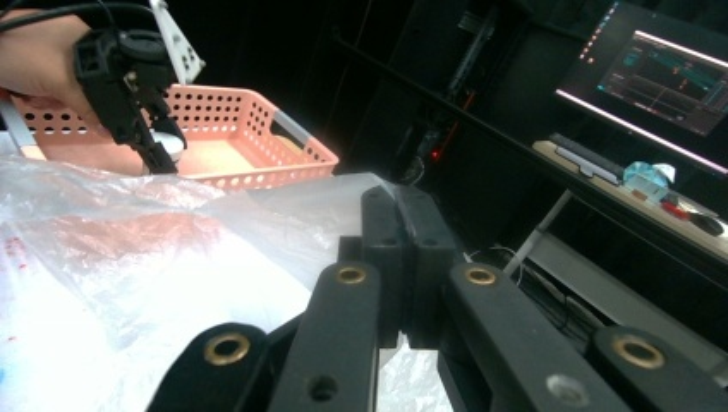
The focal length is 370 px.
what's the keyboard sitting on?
the desk
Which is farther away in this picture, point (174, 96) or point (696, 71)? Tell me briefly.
Point (696, 71), I'd say.
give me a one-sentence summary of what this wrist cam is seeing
A closed black gripper points over a sheet of clear plastic, with a second gripper at a pink basket on the left and a lit monitor by a desk on the right.
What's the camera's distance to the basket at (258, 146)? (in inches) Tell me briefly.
Around 21.9in.
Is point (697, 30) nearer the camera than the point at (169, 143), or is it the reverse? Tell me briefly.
Should be the point at (169, 143).
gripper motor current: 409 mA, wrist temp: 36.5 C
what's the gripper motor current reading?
The gripper motor current is 409 mA.
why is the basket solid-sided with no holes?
it isn't, its sides are full of holes
